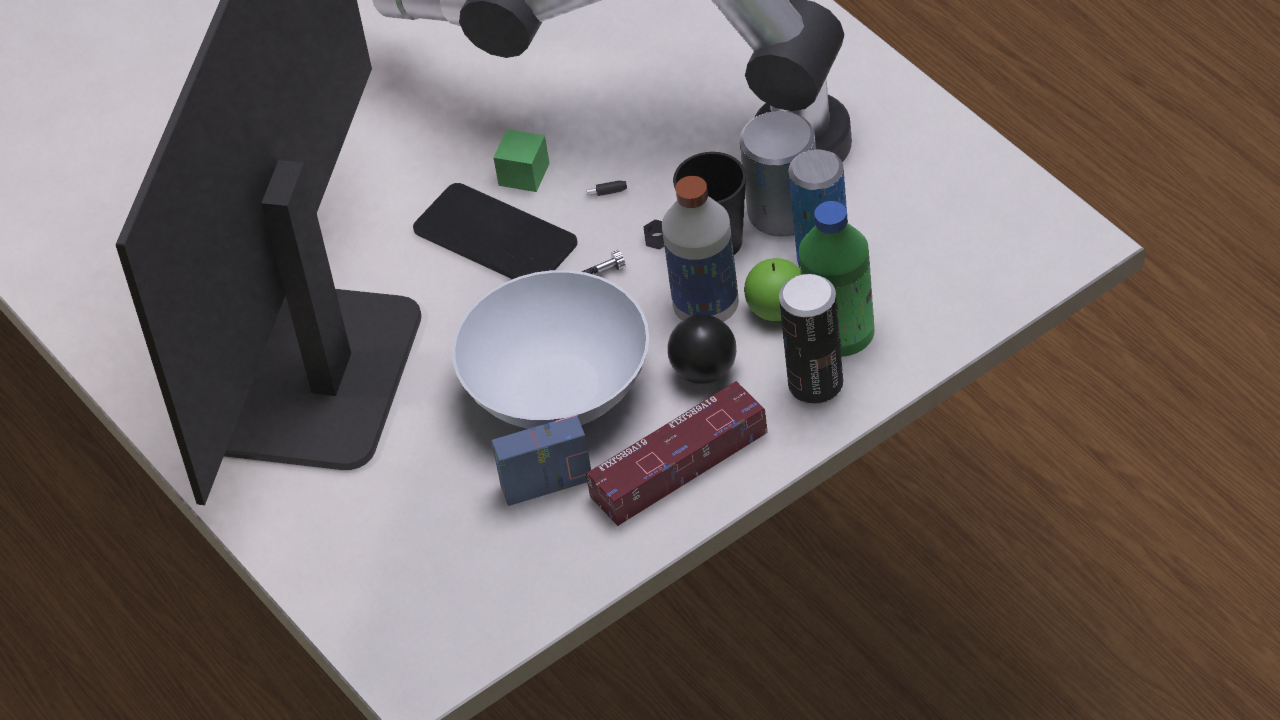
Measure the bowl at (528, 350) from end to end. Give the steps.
Real span ≈ 18.9 cm
Opposite edges: (452, 356), (648, 341)
Span in pixels = √((648 − 452)² + (356 − 341)²) = 197 px
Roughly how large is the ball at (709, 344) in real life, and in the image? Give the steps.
Real span ≈ 6.6 cm
Opposite edges: (671, 364), (732, 333)
Span in pixels = √((732 − 671)² + (364 − 333)²) = 68 px
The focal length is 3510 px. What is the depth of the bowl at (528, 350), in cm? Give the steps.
Distance = focal length × real span / span in pixels = 3510 × 18.9 / 197 = 336.7 cm
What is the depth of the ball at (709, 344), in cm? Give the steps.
Distance = focal length × real span / span in pixels = 3510 × 6.6 / 68 = 340.7 cm
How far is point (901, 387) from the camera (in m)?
3.354
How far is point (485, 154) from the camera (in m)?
3.614
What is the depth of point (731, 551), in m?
4.163
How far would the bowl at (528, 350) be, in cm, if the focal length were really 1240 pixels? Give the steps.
Distance = focal length × real span / span in pixels = 1240 × 18.9 / 197 = 119.0 cm
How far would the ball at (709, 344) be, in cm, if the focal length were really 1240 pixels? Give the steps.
Distance = focal length × real span / span in pixels = 1240 × 6.6 / 68 = 120.4 cm
